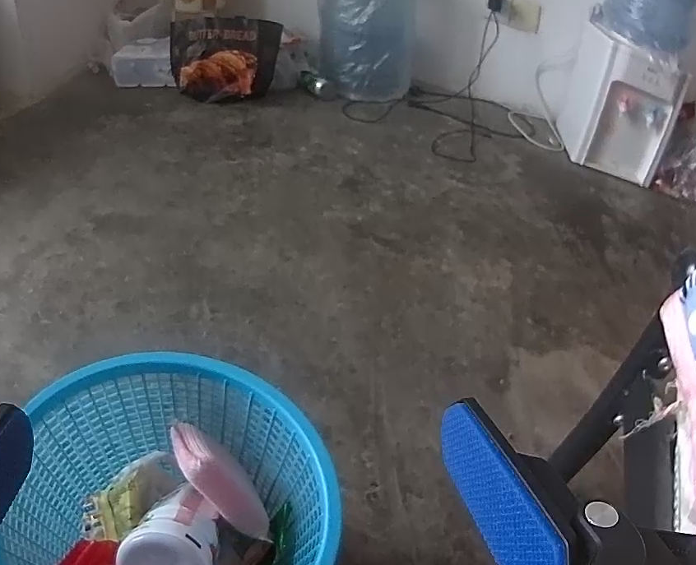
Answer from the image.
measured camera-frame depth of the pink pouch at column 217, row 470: 344 millimeters.
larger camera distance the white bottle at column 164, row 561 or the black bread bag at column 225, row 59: The black bread bag.
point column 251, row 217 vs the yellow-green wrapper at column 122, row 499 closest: The yellow-green wrapper at column 122, row 499.
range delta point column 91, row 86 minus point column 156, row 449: 789 millimeters.
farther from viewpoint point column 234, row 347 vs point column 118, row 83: Point column 118, row 83.
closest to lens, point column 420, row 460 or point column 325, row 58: Point column 420, row 460.
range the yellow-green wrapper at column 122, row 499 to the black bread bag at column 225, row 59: 1036 millimeters.
